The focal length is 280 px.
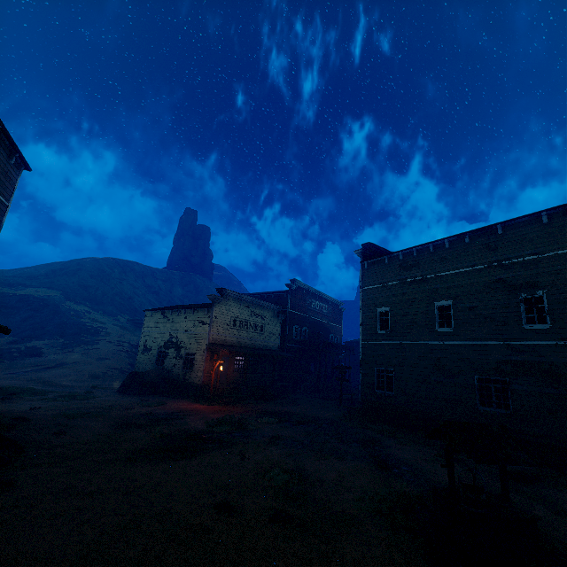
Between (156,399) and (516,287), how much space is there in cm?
2285

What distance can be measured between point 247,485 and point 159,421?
8.29m

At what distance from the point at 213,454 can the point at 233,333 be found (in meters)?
15.8

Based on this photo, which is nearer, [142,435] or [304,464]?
[304,464]

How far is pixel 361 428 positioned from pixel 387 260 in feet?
36.1

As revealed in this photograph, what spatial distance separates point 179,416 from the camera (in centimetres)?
1538

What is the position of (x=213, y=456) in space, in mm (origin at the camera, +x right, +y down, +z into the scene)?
(-2380, 5928, 9703)

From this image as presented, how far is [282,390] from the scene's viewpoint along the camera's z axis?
27578mm

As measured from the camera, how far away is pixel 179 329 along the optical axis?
83.5 feet

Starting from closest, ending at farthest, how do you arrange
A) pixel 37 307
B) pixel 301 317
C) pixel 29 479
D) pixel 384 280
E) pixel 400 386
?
pixel 29 479, pixel 400 386, pixel 384 280, pixel 301 317, pixel 37 307

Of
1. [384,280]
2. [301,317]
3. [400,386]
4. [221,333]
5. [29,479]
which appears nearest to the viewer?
[29,479]

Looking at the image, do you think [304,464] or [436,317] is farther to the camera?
[436,317]

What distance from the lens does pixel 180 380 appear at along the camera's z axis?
23.6 meters

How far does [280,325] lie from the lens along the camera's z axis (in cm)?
3147

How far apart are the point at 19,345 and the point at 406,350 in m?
45.4

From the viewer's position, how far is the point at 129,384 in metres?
22.1

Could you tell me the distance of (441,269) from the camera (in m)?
16.9

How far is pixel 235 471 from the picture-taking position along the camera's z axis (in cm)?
861

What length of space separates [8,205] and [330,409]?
2230 cm

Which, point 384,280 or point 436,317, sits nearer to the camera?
point 436,317

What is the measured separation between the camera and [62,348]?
36.4 m

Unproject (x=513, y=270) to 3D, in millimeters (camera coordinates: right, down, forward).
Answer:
(11366, -635, 14016)

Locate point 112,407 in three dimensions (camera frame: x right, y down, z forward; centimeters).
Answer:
(-960, 700, 1595)
